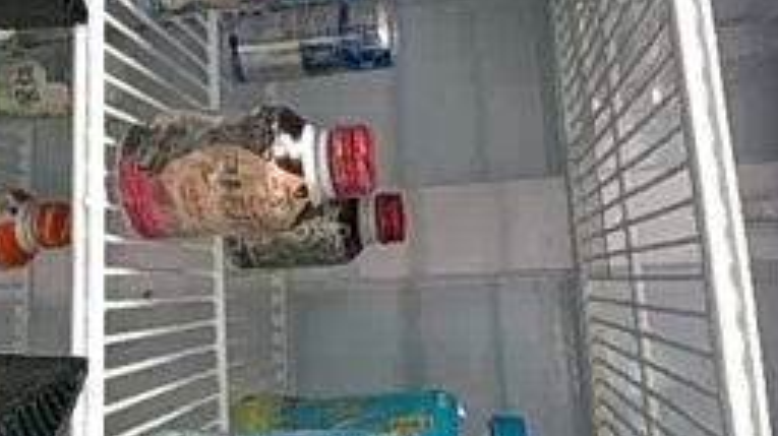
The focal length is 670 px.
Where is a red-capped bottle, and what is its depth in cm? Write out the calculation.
Location: (349, 227)
Opposite edges: (240, 267), (404, 211)
Size in pixels = √((404 − 240)² + (267 − 211)²) = 173 px
Physical size ≈ 12.8 cm
Distance = focal length × physical size / size in pixels = 670 × 12.8 / 173 = 49.6 cm
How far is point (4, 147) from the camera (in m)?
0.693
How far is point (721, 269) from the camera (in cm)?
26.0
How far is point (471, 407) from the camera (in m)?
0.608
